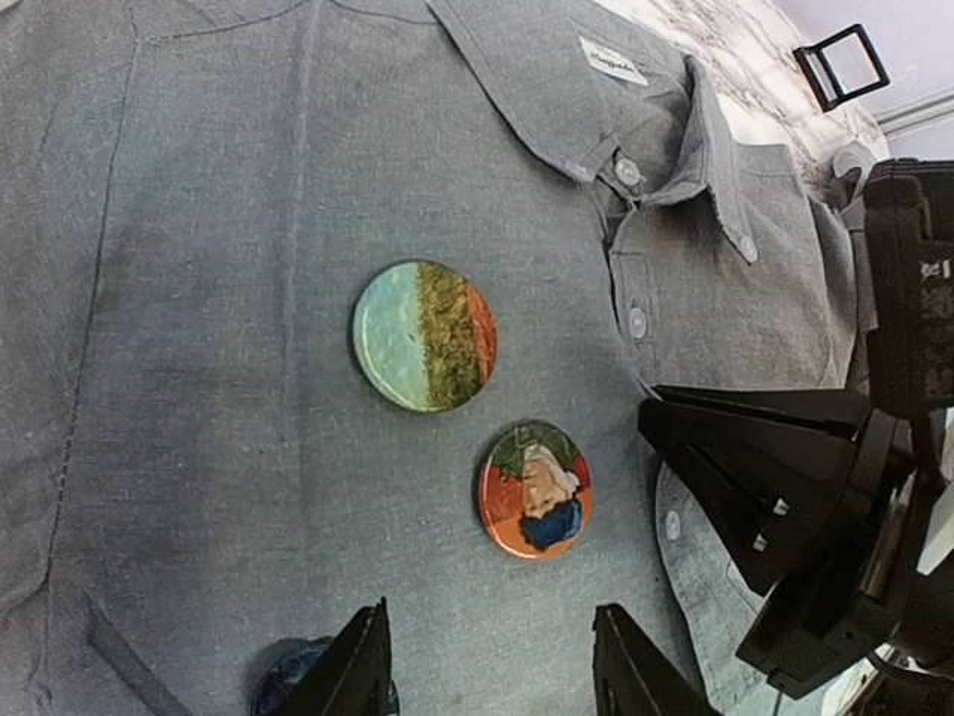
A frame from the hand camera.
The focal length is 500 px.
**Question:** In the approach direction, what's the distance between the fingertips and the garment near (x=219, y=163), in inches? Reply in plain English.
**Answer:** The approach depth from the fingertips to the garment near (x=219, y=163) is about 2.7 in.

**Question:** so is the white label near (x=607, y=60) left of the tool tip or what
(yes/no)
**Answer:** No

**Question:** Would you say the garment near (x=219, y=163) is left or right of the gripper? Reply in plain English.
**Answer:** Measured against the claw, the garment near (x=219, y=163) lies left.

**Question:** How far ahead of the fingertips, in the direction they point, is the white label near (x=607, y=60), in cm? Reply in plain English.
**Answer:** For the fingertips to be even with the white label near (x=607, y=60), the arm must advance 18.3 cm.

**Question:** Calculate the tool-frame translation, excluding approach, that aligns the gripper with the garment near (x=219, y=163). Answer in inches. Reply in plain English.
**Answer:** To line the gripper up with the garment near (x=219, y=163) in its own frame, it should move 3.0 in left and 3.5 in up.

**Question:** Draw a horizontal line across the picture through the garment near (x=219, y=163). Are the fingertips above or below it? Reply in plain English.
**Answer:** In the picture, the fingertips are below the garment near (x=219, y=163).

